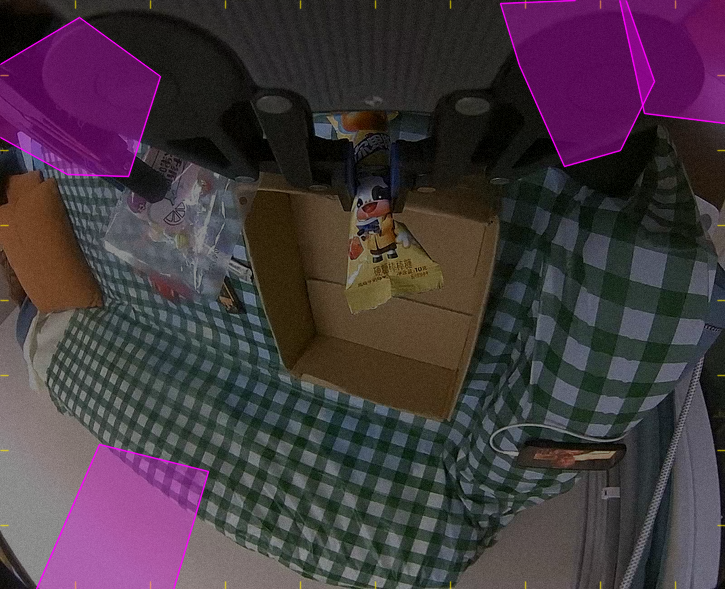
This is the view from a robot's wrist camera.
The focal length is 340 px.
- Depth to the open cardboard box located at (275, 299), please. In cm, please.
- 47.7 centimeters
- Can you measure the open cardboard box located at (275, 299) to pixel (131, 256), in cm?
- 28.6 centimeters
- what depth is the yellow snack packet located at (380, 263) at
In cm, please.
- 12.3 centimeters
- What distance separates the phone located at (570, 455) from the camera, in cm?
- 36.8 centimeters
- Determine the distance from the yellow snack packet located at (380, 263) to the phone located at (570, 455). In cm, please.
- 44.3 centimeters
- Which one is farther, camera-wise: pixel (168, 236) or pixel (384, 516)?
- pixel (384, 516)
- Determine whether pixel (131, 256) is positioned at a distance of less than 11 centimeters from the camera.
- no
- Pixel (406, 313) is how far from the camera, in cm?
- 51.1 centimeters
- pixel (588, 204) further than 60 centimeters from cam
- no
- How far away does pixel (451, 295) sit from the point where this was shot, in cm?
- 45.8 centimeters
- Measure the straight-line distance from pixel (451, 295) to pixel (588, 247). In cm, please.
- 21.2 centimeters
